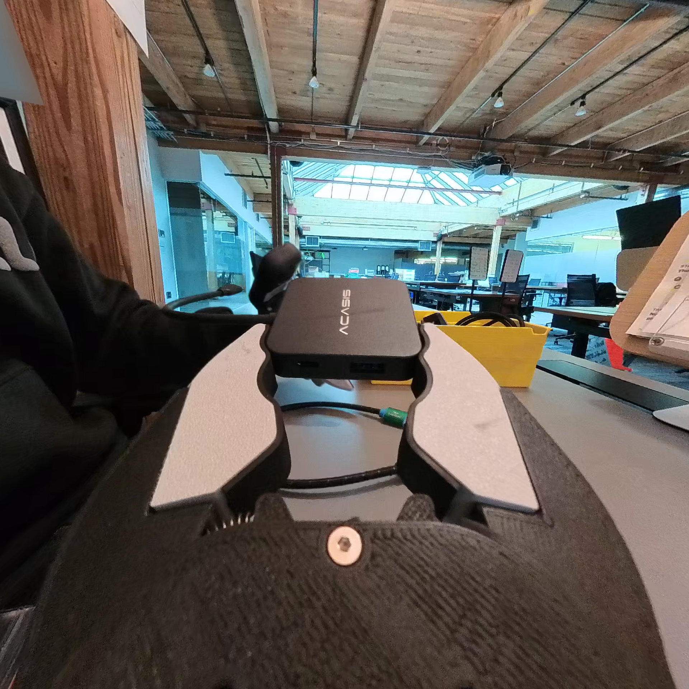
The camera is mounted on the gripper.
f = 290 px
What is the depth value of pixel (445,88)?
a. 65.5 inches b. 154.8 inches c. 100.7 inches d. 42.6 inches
b

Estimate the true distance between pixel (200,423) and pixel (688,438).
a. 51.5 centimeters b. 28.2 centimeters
a

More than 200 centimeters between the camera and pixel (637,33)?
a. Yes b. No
a

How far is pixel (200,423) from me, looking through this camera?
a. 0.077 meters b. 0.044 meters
a

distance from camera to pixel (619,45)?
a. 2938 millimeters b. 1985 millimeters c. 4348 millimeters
a

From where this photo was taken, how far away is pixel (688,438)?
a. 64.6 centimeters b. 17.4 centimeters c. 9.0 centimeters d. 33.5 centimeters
d

